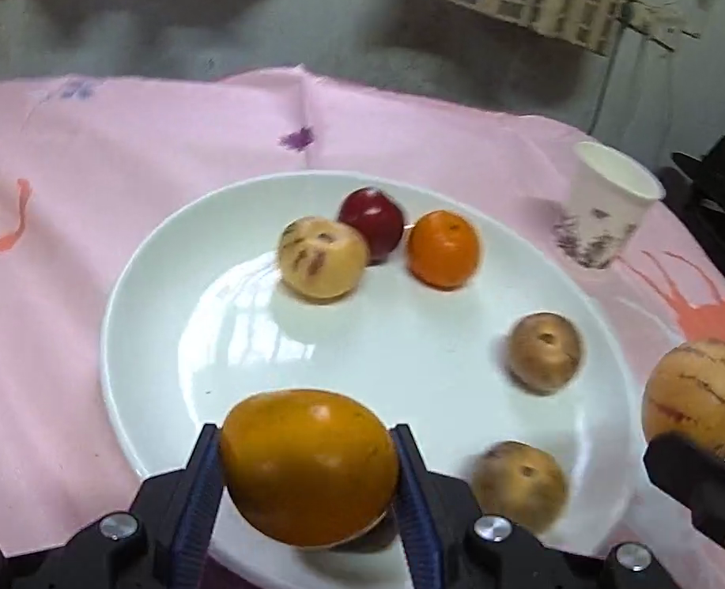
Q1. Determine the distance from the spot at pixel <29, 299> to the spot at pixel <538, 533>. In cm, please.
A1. It comes to 26.1 centimeters.

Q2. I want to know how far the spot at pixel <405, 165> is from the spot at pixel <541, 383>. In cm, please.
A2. Estimated: 21.5 centimeters.

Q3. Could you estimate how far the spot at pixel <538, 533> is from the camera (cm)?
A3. Its depth is about 16.3 centimeters.

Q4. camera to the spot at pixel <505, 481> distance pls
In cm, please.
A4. 16.7 centimeters or so.

